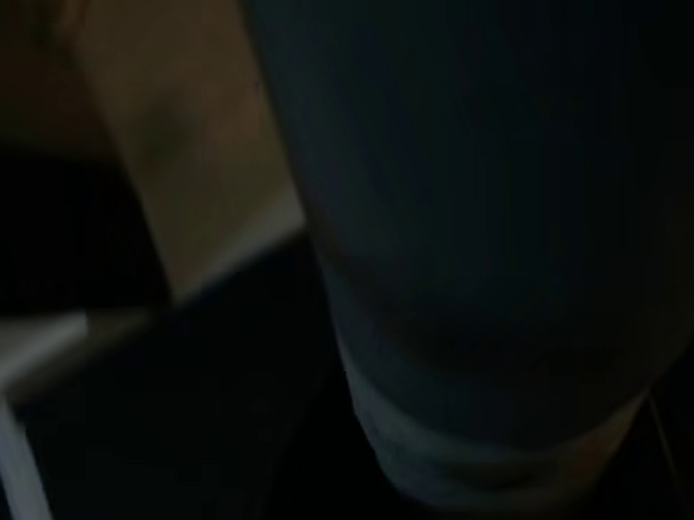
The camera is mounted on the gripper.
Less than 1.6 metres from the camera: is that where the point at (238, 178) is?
yes
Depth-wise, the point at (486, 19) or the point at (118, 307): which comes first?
the point at (486, 19)
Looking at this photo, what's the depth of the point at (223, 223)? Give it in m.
0.843 metres
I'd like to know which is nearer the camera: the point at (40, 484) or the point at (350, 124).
the point at (350, 124)
